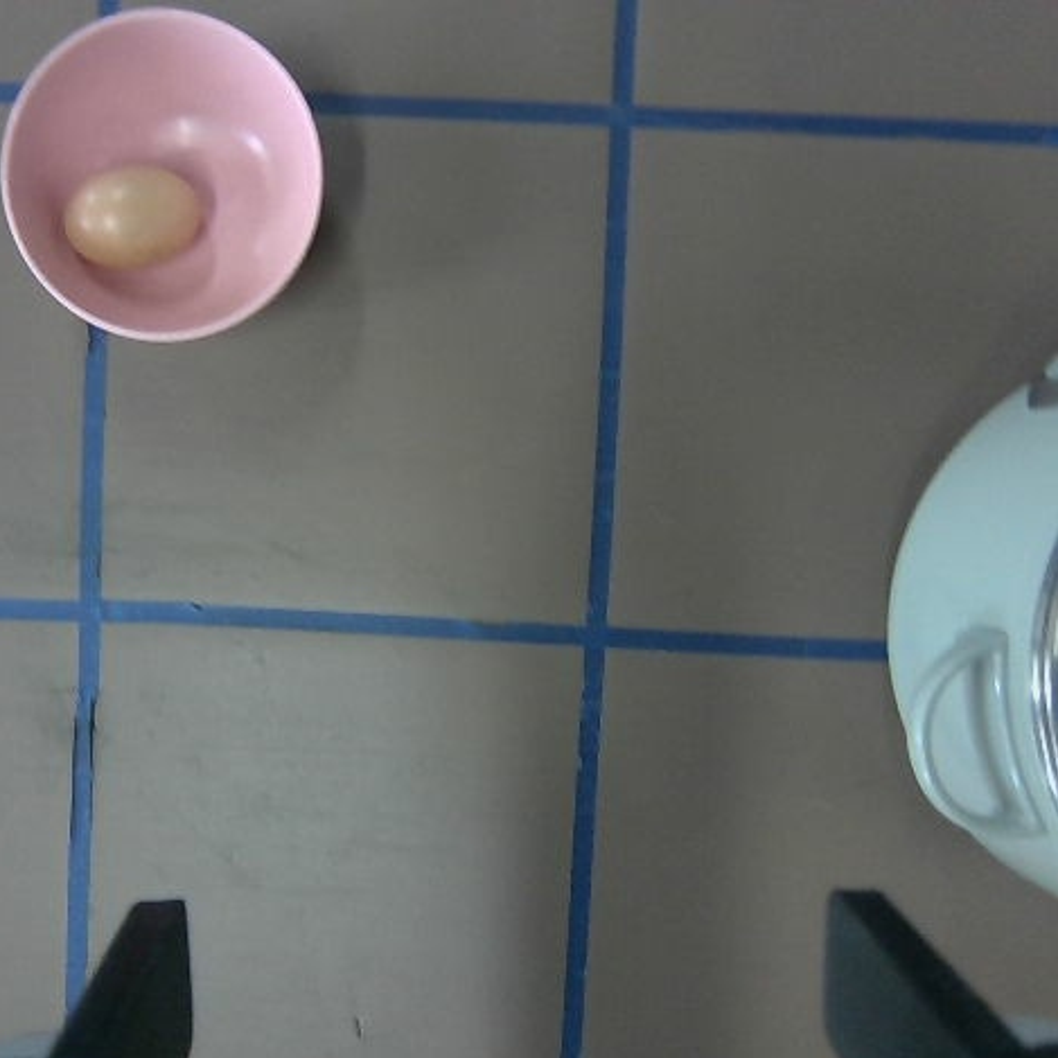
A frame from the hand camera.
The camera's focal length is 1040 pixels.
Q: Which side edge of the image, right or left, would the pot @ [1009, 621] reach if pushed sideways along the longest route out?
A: left
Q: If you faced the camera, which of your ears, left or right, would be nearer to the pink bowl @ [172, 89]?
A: right
